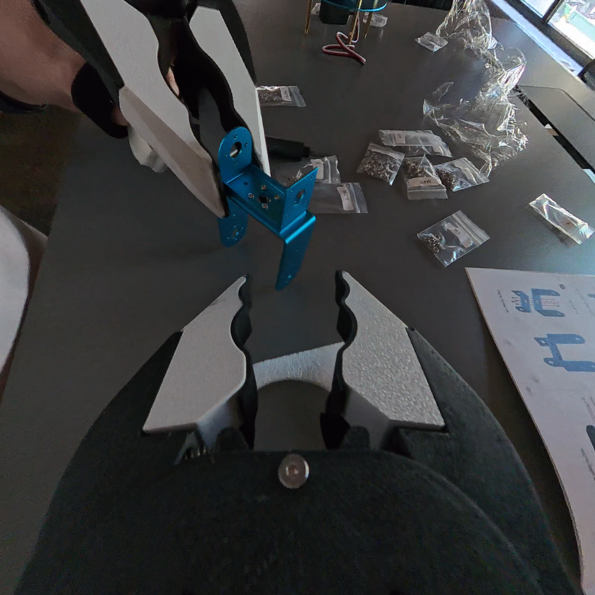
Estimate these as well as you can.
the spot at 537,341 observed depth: 0.199 m
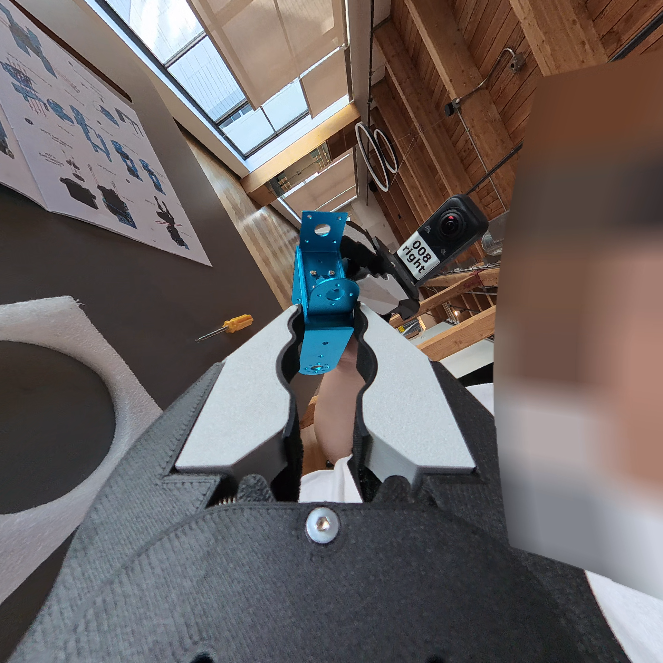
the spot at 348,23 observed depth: 3.780 m
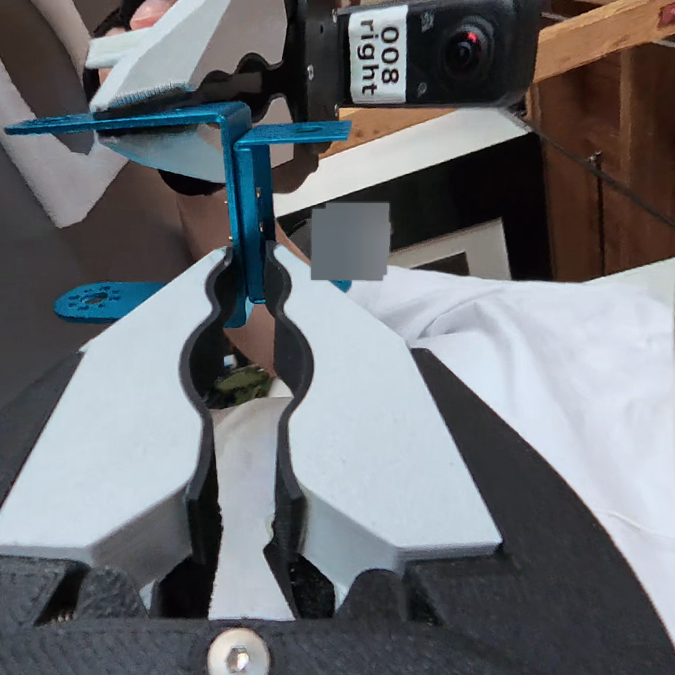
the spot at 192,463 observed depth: 0.074 m
